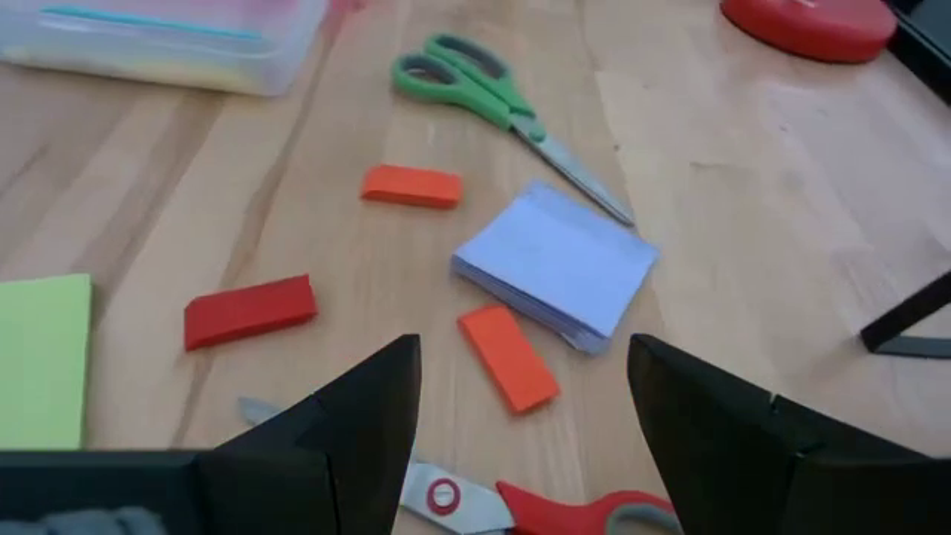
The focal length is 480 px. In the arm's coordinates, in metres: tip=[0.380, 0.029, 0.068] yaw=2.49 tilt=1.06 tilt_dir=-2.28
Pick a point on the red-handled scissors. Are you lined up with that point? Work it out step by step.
Red-handled scissors: at (511, 503)
Where the gripper would land, going straight down: (484, 467)
Offset right in the image: about 0.008 m
Offset up in the image: about -0.013 m
Image right, in the arm's axes = (cos(yaw), sin(yaw)) = (cos(2.49), sin(2.49)) = (-0.795, 0.606)
Image up, in the arm's axes = (-sin(yaw), cos(yaw)) = (-0.606, -0.795)
Move = offset right * image right + offset up * image up = 0.008 * (-0.795, 0.606) + (-0.013) * (-0.606, -0.795) = (0.002, 0.015) m
Goal = tip + move = (0.380, 0.029) + (0.002, 0.015) = (0.382, 0.044) m
Length of the move = sqrt(0.002^2 + 0.015^2) = 0.015 m
Lined up (within 0.02 m)? 0.015 < 0.02, so yes
